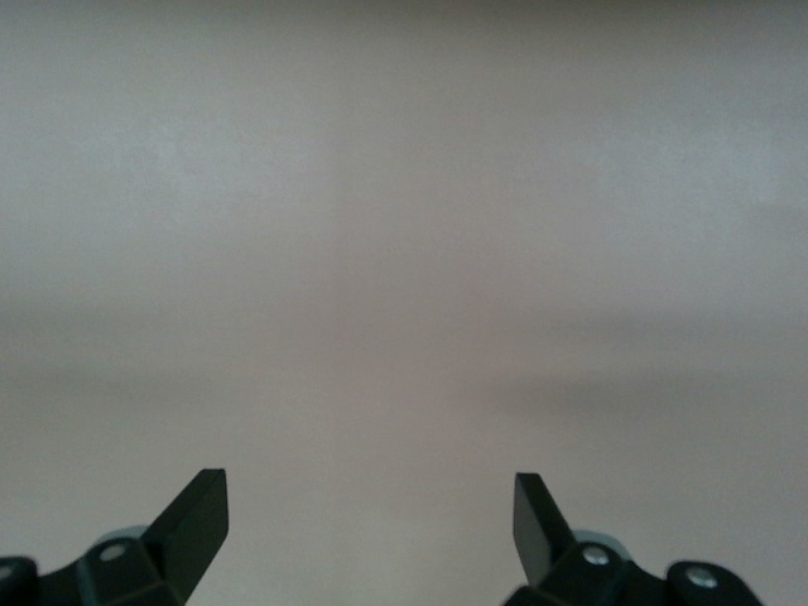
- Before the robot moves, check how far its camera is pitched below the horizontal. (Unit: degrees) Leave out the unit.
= 80
